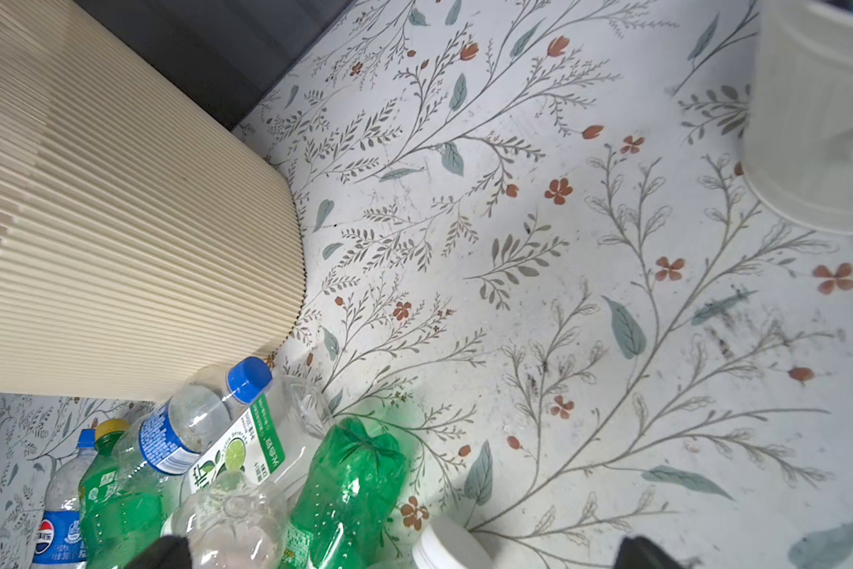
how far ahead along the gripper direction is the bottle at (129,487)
roughly 20.6 cm
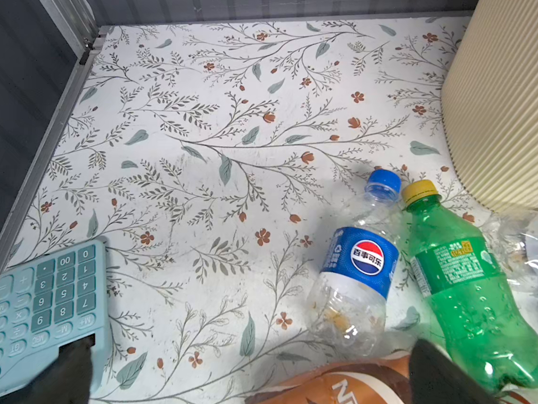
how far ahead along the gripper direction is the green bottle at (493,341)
roughly 9.1 cm
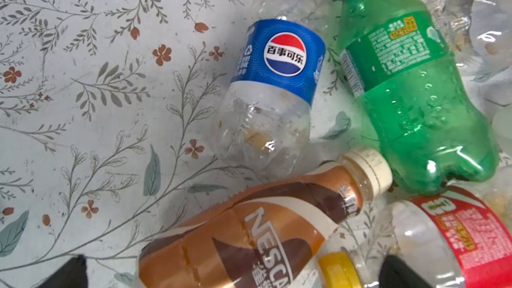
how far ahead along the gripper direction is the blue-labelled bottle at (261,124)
roughly 8.3 cm
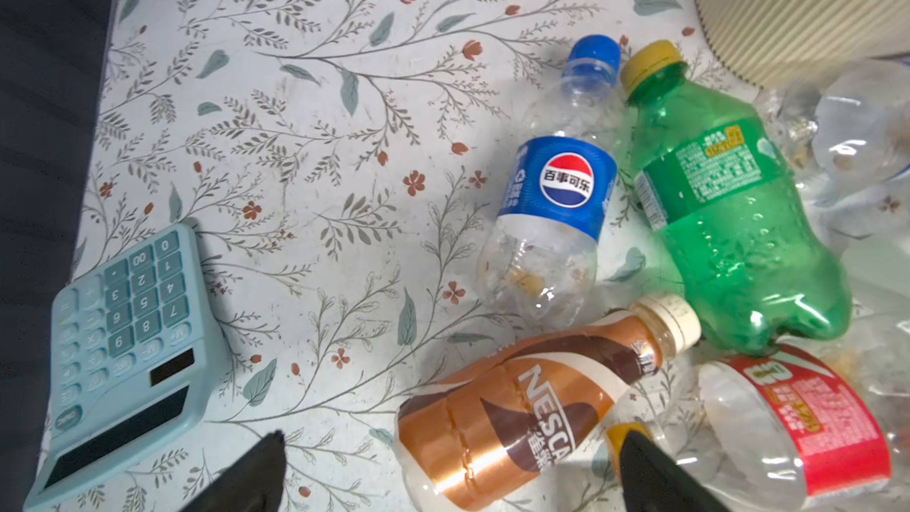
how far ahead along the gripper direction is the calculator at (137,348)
roughly 11.9 cm
